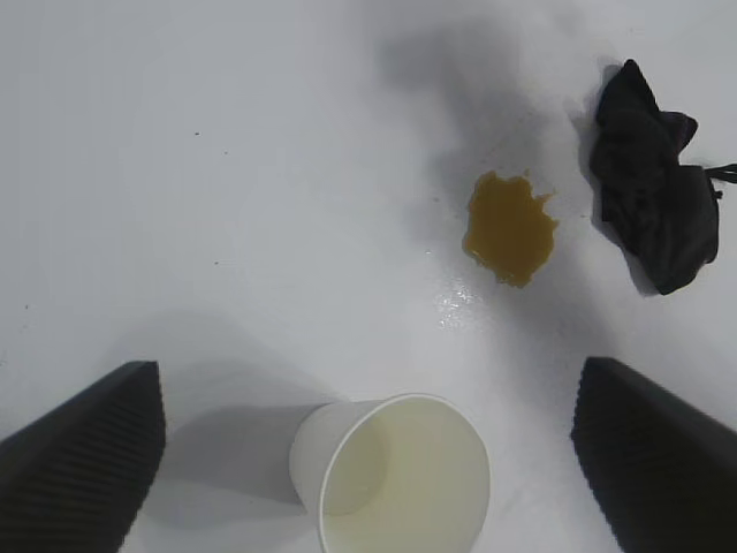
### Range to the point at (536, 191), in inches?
13.7 in.

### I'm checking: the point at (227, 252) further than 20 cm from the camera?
Yes.

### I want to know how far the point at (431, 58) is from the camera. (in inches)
13.1 in.

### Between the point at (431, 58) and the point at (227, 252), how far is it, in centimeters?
15.9 cm.

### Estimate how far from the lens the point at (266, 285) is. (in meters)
0.279 m.

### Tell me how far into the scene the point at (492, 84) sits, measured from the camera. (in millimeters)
347 mm.

